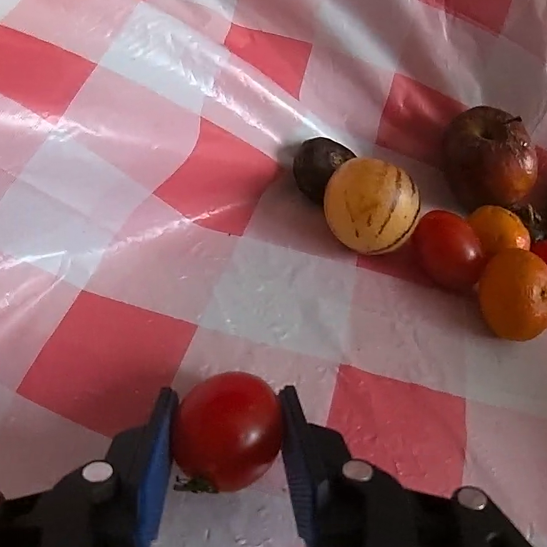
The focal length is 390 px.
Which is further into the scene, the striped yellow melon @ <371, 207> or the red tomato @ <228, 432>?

the striped yellow melon

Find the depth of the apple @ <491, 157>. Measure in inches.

6.5 in

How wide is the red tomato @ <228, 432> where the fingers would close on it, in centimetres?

3.0 cm

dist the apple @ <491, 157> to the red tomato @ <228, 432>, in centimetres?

19.8 cm

